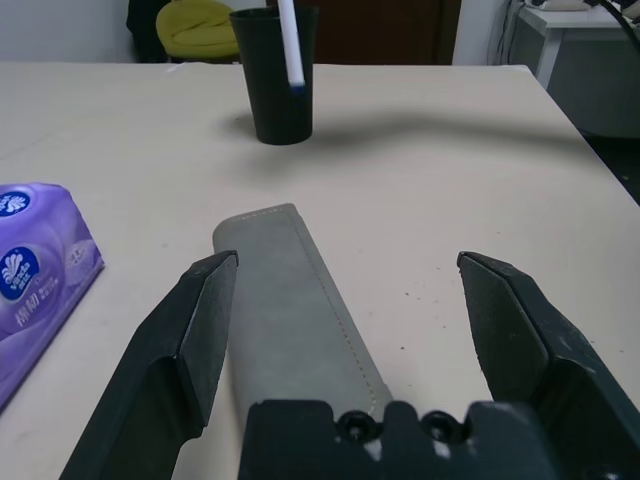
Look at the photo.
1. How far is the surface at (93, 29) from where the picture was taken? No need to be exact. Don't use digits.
One thousand seven hundred eighty-one millimetres.
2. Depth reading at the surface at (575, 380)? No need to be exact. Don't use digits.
Seventy-three millimetres.
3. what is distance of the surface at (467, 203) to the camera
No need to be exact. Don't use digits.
Three hundred millimetres.
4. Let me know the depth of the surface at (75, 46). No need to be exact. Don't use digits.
One thousand seven hundred six millimetres.
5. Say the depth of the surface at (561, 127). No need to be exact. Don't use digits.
Four hundred ten millimetres.
